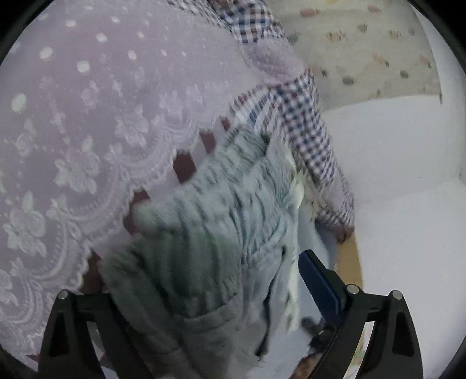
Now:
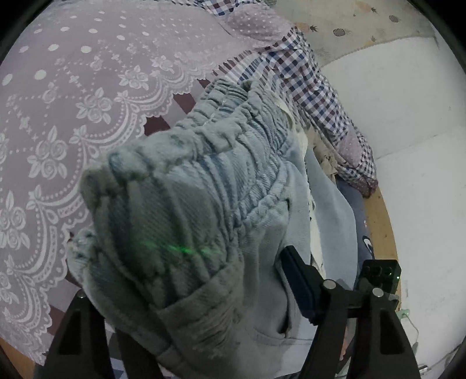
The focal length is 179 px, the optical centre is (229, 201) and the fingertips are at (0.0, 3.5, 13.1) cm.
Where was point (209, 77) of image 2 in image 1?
[228, 114]
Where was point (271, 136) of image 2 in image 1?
[277, 189]
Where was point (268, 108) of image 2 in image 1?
[280, 164]
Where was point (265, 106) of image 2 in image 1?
[278, 162]
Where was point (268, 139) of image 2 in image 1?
[275, 192]
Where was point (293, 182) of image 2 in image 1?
[288, 231]
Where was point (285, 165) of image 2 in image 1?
[284, 216]
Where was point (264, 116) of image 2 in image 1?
[276, 172]
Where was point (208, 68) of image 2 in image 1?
[226, 102]
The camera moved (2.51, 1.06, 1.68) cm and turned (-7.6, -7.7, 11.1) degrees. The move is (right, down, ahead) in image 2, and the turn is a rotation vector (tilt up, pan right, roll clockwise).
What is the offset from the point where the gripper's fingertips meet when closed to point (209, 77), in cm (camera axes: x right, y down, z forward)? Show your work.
Match in image 1: (228, 114)
Lens distortion: too large to triangulate
Depth ≈ 17.9 cm
Right of the camera ≈ -2.5 cm
Down from the camera ≈ -15.2 cm
From the fingertips = (right, down, depth) - fingertips = (-2.5, -15.2, 17.9) - (0.0, 3.5, 13.1) = (-2.5, -18.7, 4.8) cm
Would the fingertips close on that exact spot? no
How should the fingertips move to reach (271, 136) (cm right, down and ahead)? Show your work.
Match in image 1: (277, 189)
Lens distortion: small
With the camera's turn undone = (277, 189) rotated by (7.6, 7.7, -11.1) degrees = (299, 152)
Shift in x = 299 - 271 = 28 px
Pixels from centre = 299 - 229 = 70 px
Depth = (focal length × move right - pixels from centre × move ahead) / shift = (179 × 2.51 - 70 × 1.68) / 28 = (449.29 - 117.6) / 28 = 331.69 / 28 = 11.8 cm
Right of the camera ≈ 2.9 cm
Down from the camera ≈ -4.6 cm
From the fingertips = (right, down, depth) - fingertips = (2.9, -4.6, 11.8) - (0.0, 3.5, 13.1) = (2.9, -8.1, -1.3) cm
Would the fingertips close on that exact spot? no
